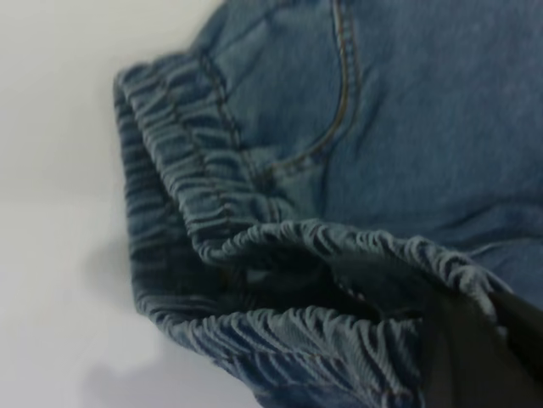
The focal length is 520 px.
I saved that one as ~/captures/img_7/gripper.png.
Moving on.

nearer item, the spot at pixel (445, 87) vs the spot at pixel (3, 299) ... the spot at pixel (3, 299)
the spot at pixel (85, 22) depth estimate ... 0.264 metres
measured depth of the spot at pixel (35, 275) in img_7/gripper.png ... 0.241 metres
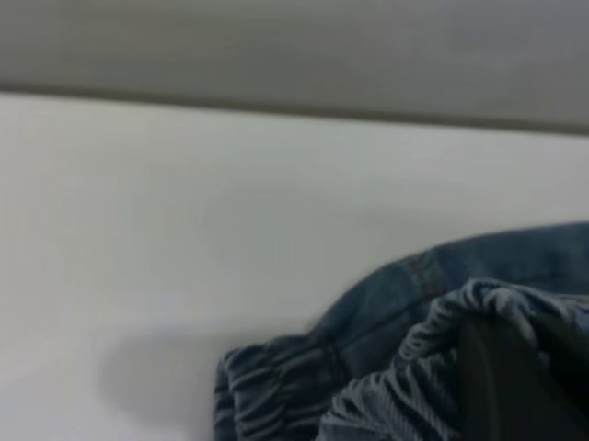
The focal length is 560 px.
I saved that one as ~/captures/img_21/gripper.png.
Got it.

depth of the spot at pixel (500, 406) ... 0.088 metres
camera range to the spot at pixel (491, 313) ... 0.121 metres
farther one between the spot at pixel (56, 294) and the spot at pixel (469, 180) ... the spot at pixel (469, 180)
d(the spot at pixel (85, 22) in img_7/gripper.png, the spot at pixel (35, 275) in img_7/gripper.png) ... 0.127 metres
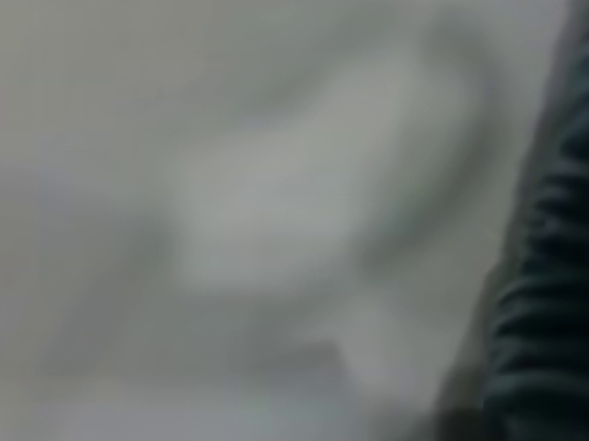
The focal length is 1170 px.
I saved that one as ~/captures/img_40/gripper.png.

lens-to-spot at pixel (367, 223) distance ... 0.145 metres
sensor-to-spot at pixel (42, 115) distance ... 0.131 metres
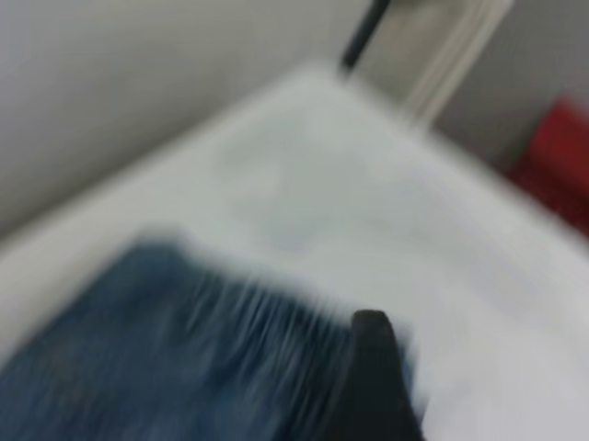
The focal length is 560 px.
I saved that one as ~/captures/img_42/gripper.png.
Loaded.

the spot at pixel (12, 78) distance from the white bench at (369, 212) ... 0.279 metres
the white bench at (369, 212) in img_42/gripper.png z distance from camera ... 0.470 metres
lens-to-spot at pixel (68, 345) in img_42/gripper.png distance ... 0.309 metres
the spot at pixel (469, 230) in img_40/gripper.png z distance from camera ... 0.151 metres
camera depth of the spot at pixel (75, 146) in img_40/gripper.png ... 0.132 metres
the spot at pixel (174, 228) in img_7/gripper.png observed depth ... 0.257 metres
